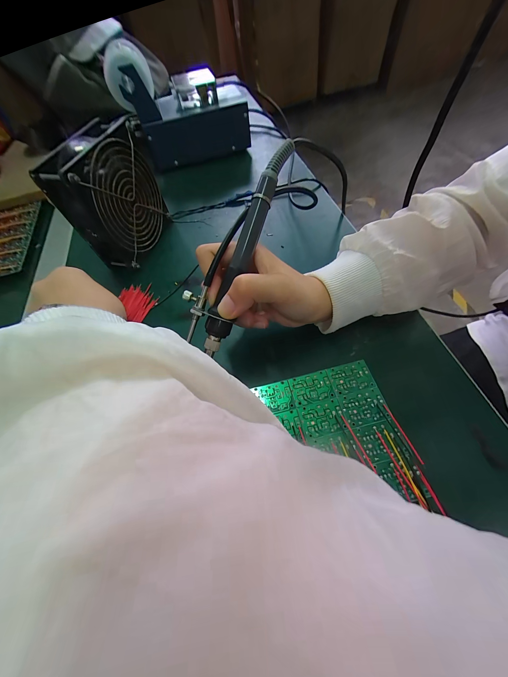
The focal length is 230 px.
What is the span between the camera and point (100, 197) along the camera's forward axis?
0.236 m

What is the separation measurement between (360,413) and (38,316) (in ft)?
0.688

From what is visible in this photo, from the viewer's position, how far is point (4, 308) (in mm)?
353

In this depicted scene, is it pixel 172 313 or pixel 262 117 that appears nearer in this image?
pixel 172 313

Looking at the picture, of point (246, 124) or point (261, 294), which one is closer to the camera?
point (261, 294)

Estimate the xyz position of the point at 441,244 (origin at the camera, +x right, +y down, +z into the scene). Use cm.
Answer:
(16.7, -8.3, 20.6)

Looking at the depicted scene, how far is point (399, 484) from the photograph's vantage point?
0.520ft

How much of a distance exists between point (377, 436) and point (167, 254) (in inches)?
12.63

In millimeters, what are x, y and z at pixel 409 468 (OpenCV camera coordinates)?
(109, 92, 163)

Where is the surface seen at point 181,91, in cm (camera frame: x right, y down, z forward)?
(-12.5, -42.4, 39.8)

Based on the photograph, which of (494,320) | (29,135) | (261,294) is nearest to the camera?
(261,294)

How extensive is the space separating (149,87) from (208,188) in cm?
17.3

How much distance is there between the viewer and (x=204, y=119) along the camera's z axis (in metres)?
0.402

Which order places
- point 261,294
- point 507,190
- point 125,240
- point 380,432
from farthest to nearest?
point 125,240
point 507,190
point 380,432
point 261,294

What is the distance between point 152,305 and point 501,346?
480 mm

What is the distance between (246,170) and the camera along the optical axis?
1.550ft

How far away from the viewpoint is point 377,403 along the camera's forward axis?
0.185 m

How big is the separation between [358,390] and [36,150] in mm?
801

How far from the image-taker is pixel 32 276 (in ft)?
1.132

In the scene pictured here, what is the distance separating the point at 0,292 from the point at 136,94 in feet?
1.172

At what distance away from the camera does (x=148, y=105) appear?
1.186 feet

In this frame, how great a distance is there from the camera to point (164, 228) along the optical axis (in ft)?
1.123

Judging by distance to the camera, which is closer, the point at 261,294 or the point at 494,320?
the point at 261,294
